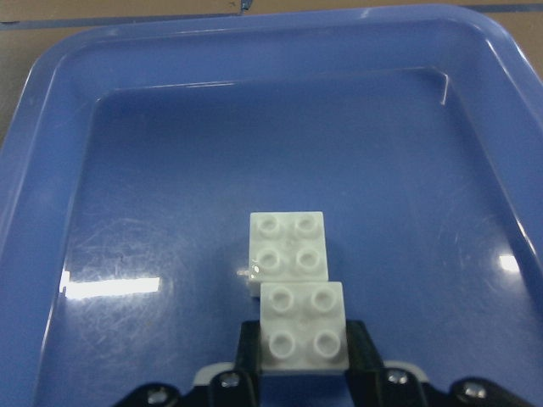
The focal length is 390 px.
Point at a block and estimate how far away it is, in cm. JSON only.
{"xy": [302, 314], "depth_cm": 14.8}
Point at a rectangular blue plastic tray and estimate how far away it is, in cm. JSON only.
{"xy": [391, 120], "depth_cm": 22.7}
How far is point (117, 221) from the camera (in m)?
0.196
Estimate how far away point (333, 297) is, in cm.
14.9
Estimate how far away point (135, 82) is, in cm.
24.3
